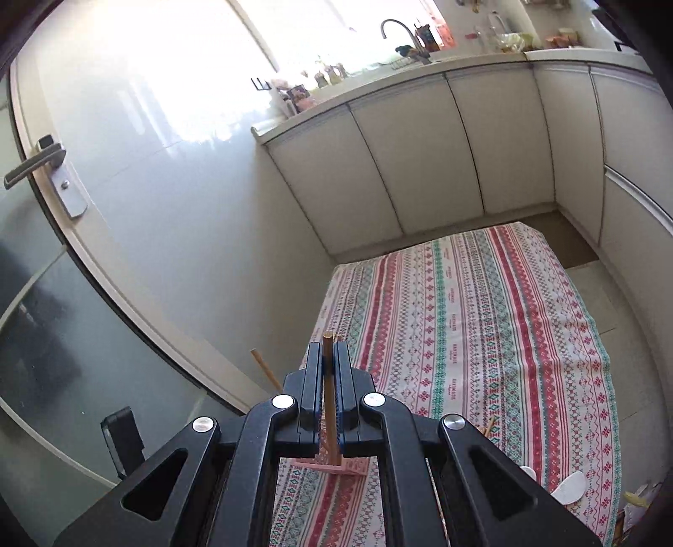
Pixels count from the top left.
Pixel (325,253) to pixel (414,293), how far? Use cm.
About 81.8 cm.
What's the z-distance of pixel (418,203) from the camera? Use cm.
About 104.9 cm.
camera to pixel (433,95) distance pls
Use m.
About 0.719 m.
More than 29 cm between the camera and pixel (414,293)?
Yes.
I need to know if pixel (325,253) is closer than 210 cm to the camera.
Yes.
